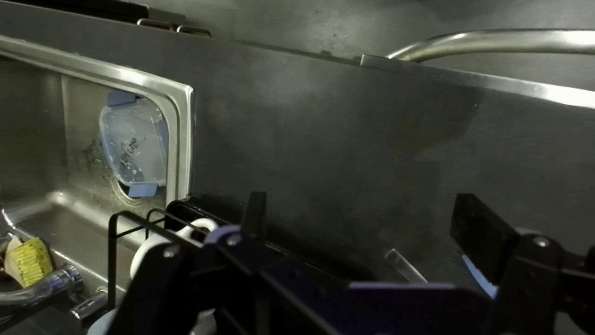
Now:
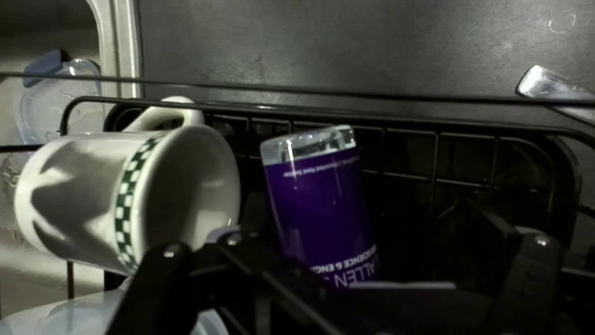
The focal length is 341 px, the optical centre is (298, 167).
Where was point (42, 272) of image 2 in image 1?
hidden
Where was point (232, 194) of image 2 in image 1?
hidden
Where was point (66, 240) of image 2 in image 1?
hidden
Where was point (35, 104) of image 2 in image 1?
[114, 119]
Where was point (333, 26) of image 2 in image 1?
[302, 188]
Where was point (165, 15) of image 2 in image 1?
[209, 142]
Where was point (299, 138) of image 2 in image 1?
hidden
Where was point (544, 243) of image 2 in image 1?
on the gripper
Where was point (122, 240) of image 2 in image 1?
hidden
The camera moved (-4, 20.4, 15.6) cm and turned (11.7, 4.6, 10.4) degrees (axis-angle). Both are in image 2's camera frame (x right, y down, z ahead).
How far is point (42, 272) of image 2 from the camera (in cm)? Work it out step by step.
In image 1: hidden, so can't triangulate
Estimated depth ≈ 52.3 cm
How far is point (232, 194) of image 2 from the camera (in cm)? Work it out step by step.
In image 1: hidden, so can't triangulate
Estimated depth ≈ 21.5 cm
